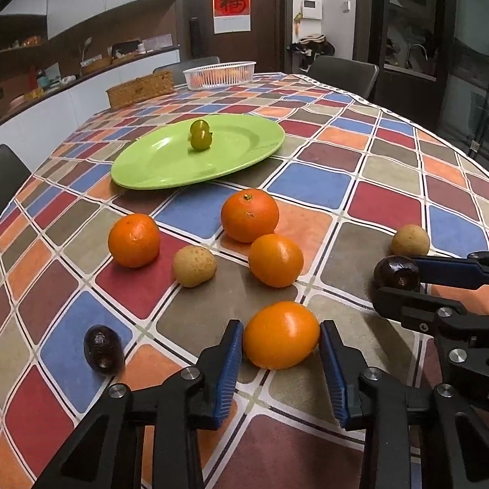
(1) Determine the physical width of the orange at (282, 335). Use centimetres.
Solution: 3.7 cm.
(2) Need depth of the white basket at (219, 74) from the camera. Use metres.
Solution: 0.596 m.
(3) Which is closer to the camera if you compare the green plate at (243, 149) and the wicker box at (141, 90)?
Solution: The green plate.
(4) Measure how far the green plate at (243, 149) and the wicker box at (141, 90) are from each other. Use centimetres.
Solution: 74.6 cm.
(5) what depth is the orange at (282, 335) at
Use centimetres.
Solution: 10.4 cm.
